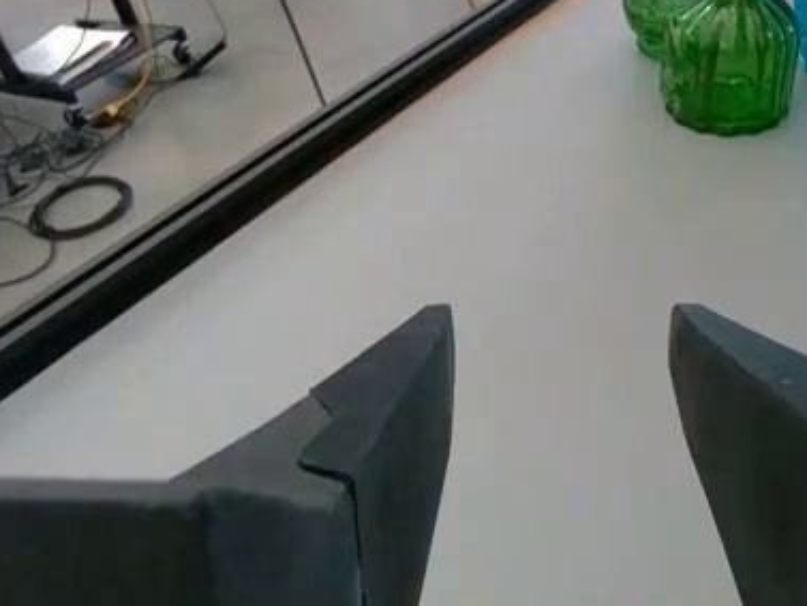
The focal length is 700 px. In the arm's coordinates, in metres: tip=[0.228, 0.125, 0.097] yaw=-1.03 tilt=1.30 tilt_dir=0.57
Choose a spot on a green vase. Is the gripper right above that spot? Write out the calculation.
Green vase: pixel (731, 61)
Going straight down, the gripper lands: below the image
Gap right in the image ≈ 0.096 m
Gap up in the image ≈ 0.246 m
Image right, in the arm's axes = (cos(yaw), sin(yaw)) = (cos(-1.03), sin(-1.03)) = (0.515, -0.857)
Image up, in the arm's axes = (-sin(yaw), cos(yaw)) = (0.857, 0.515)
Move = gap right × image right + gap up × image up = 0.096 × (0.515, -0.857) + 0.246 × (0.857, 0.515) = (0.260, 0.044) m
Goal = tip + move = (0.228, 0.125) + (0.260, 0.044) = (0.488, 0.169) m
Distance to move = √(0.260² + 0.044²) = 0.264 m
Lined up (within 0.02 m)? 0.264 ≥ 0.02, so no
